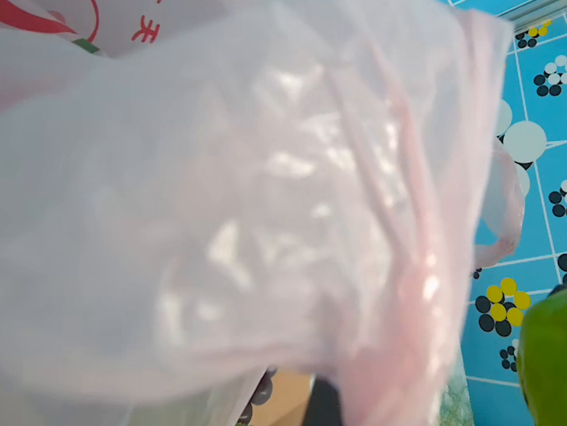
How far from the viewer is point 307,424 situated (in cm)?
7.8

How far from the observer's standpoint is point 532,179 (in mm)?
713

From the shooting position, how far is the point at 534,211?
2.331ft

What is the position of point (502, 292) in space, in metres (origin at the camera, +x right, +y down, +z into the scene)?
(0.405, 0.134, 0.746)

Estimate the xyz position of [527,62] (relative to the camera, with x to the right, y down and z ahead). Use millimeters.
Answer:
(481, -273, 722)

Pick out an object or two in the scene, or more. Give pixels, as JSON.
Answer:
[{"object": "film", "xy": [175, 168]}]

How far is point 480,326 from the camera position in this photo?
0.768m

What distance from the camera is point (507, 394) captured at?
28.98 inches

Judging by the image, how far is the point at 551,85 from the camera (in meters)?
0.691

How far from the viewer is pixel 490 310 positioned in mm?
759

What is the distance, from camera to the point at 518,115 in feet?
2.403
